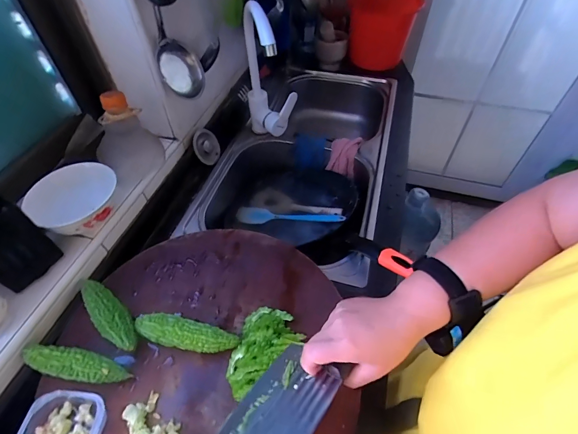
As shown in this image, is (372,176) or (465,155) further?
(465,155)

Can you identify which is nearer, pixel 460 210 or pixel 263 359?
pixel 263 359

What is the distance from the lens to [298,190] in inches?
35.01

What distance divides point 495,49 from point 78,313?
4.601 feet

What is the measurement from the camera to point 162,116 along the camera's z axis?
0.671 m

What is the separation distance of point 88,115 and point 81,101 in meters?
0.029

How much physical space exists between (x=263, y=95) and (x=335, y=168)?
0.834 ft

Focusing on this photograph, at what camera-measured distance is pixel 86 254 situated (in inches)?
21.34

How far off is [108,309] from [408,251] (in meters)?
1.013

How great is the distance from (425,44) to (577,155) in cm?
77.6

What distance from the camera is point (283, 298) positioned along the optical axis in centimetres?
49.6

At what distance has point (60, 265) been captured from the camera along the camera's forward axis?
51.8 centimetres

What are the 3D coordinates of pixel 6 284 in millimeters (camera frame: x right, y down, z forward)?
(-403, 96, 460)

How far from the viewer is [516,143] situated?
1.364m

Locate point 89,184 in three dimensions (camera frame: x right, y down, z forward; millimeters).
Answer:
(-341, -56, 552)

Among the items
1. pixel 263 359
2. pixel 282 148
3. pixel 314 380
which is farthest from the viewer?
pixel 282 148

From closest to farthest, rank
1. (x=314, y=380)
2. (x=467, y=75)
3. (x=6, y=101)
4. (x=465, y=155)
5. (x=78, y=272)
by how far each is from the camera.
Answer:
(x=314, y=380)
(x=78, y=272)
(x=6, y=101)
(x=467, y=75)
(x=465, y=155)

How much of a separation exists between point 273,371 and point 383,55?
1096 mm

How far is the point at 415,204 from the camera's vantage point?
1151 millimetres

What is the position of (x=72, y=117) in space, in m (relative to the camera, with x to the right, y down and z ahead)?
(-0.429, -0.197, 0.639)

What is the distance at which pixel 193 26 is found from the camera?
2.201 ft

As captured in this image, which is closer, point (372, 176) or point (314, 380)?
point (314, 380)

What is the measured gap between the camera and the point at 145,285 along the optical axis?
1.729 ft
